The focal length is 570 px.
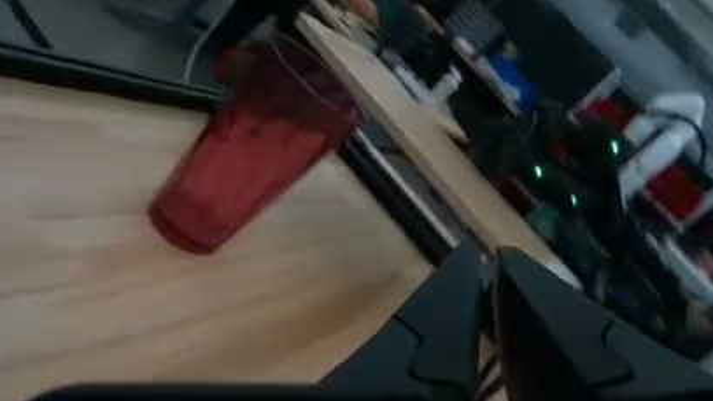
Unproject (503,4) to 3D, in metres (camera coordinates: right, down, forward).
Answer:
(1.144, -1.525, 4.241)

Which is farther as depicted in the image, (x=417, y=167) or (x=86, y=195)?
(x=417, y=167)

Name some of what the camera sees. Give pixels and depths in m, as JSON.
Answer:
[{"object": "dark red tumbler", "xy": [251, 146], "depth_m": 0.405}]

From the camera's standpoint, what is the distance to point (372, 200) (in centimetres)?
82.7

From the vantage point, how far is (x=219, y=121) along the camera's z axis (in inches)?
16.26

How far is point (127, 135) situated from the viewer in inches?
19.79

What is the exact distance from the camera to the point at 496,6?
4.260 m

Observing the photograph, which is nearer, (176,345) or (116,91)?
(176,345)

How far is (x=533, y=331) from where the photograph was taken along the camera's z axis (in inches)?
2.96

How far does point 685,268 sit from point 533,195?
1921 millimetres

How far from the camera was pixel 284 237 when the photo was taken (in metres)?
0.564

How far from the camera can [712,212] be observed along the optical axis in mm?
3795

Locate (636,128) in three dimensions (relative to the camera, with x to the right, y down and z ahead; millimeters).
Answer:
(1199, -306, 2279)

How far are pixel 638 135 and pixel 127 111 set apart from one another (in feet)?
7.352

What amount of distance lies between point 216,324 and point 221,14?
3371 mm

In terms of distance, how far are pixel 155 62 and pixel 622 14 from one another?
321.4 centimetres

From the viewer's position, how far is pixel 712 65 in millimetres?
3748

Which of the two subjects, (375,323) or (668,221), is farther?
(668,221)
